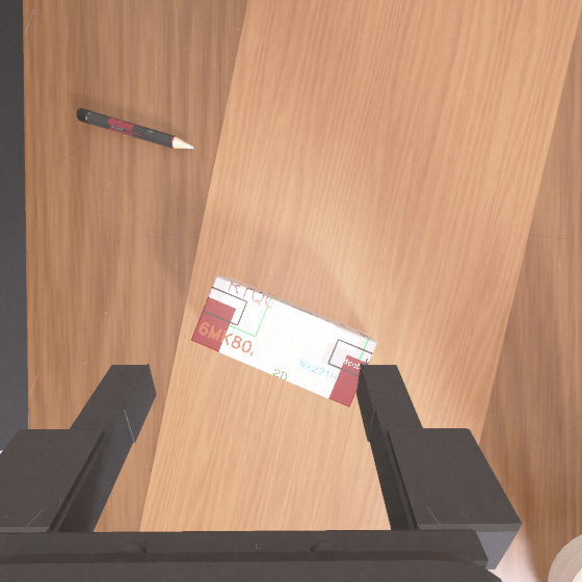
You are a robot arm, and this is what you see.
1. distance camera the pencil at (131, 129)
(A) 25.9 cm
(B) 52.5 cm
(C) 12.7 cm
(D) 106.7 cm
(A)
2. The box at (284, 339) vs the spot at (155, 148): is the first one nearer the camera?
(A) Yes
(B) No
(A)
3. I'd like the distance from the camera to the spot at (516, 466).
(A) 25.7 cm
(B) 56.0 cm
(A)
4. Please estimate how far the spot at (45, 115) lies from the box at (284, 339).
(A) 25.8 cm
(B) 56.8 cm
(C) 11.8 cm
(A)
